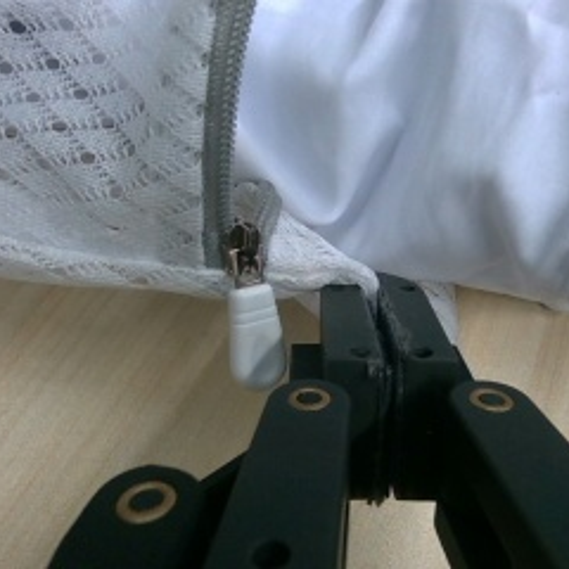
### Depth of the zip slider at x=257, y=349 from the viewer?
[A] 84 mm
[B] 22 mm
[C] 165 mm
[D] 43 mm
A

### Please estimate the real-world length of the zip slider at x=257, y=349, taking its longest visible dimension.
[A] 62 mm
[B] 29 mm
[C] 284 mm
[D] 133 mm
B

